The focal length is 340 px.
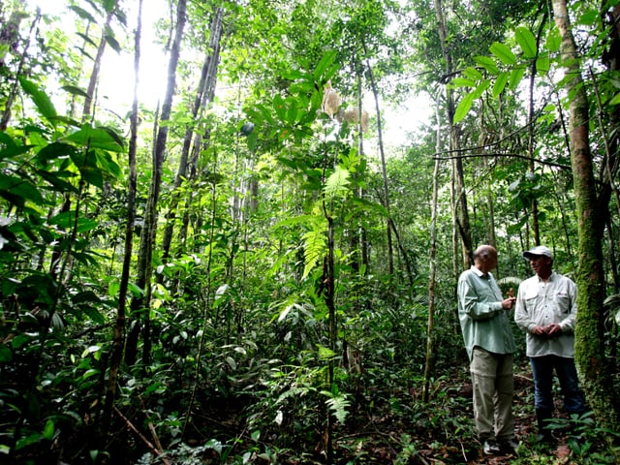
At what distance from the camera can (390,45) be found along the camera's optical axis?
827 centimetres

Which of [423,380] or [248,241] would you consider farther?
[248,241]

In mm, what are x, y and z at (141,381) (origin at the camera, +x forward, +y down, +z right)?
(2398, 1053, -1191)

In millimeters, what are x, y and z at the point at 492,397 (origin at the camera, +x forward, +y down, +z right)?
(3162, 1542, 1705)

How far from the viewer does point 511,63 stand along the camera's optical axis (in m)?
1.48

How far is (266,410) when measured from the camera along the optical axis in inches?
96.9

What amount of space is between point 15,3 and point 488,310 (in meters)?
7.94

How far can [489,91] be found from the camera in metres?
6.52

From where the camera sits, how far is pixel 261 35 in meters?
6.27

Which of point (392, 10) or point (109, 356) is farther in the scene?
point (392, 10)

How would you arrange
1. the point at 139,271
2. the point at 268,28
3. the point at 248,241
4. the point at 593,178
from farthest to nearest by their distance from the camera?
1. the point at 268,28
2. the point at 248,241
3. the point at 139,271
4. the point at 593,178

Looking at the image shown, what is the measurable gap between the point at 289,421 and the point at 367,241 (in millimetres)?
6315

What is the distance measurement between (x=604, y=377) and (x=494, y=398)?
1.61 metres

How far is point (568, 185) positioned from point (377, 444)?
305cm

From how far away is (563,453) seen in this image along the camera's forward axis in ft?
9.04

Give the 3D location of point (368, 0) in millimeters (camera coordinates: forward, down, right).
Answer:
(7402, -5072, 1281)

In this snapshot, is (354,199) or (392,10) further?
(392,10)

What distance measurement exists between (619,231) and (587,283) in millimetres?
1888

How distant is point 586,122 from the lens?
2.11 meters

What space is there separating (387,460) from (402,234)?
9.49 m

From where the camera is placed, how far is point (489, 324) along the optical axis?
128 inches

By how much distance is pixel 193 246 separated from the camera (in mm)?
3777

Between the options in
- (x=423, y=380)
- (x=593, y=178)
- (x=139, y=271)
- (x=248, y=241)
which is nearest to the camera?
(x=593, y=178)
